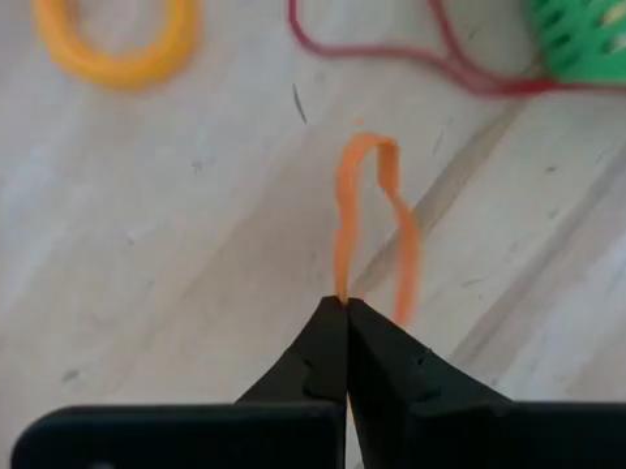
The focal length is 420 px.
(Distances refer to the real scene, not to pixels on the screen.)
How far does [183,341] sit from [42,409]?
0.060 meters

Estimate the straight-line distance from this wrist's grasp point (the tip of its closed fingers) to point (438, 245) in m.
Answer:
0.062

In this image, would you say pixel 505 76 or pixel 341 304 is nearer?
pixel 341 304

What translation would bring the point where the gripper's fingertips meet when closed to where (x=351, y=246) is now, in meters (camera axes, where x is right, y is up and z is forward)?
(0.006, 0.016, 0.044)

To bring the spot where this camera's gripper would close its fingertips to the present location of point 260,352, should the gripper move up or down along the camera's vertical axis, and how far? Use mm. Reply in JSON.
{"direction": "down", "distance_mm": 24}

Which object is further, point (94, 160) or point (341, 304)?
point (94, 160)

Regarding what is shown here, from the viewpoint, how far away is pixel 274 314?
0.155m

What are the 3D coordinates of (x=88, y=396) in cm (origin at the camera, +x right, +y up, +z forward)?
(-8.4, -6.1, 15.5)

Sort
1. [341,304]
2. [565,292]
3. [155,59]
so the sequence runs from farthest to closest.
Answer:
[565,292] > [155,59] > [341,304]

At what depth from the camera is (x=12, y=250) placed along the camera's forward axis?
0.478ft

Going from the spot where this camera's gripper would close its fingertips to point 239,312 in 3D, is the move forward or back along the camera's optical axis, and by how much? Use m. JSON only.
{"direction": "forward", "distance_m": 0.045}

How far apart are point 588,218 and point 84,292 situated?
0.612ft

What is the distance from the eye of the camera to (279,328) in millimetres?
156

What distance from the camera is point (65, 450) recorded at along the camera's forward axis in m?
0.035

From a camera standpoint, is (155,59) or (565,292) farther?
(565,292)

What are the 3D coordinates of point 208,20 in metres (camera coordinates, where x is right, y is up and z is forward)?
(-0.036, 0.072, 0.142)

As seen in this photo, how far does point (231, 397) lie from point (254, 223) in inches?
2.64

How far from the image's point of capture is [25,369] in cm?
15.1

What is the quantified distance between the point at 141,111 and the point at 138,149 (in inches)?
0.51

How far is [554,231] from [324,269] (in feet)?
0.284

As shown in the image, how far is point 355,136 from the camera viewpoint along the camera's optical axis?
0.149 meters

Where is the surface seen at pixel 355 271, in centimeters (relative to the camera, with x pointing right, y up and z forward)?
(1.5, -1.4, 15.5)

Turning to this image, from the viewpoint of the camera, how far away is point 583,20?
120 millimetres

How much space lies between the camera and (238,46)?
0.470 feet

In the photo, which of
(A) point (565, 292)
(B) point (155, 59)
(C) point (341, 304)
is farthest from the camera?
(A) point (565, 292)

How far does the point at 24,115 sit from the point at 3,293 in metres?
0.063

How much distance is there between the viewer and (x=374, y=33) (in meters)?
0.145
